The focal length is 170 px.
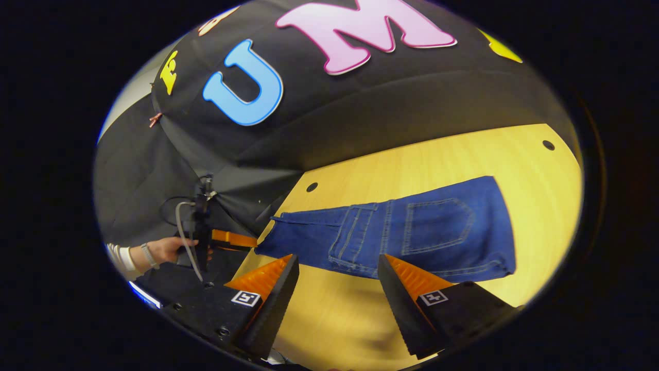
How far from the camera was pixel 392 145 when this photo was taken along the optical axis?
0.49 m

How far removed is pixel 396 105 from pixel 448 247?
39.3 cm

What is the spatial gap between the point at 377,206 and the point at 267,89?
1.578 ft

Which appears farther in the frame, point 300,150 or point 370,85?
point 300,150

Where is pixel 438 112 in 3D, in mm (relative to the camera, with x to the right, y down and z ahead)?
(294, -239, 330)

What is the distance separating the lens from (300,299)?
0.926 feet

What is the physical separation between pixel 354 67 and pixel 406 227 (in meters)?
0.42

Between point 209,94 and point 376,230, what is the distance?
745 millimetres

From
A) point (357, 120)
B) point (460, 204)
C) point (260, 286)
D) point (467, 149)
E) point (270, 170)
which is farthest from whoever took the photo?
point (270, 170)

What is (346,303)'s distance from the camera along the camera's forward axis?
22.8 centimetres

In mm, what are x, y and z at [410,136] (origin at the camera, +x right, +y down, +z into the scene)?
(246, -186, 442)

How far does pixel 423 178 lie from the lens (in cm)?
36.2

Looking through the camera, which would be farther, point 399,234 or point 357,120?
point 357,120

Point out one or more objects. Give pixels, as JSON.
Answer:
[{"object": "cable", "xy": [178, 218]}]

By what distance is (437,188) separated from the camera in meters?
0.28

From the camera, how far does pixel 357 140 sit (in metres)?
0.51

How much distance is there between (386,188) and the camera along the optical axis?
0.42 metres

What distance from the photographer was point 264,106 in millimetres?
435
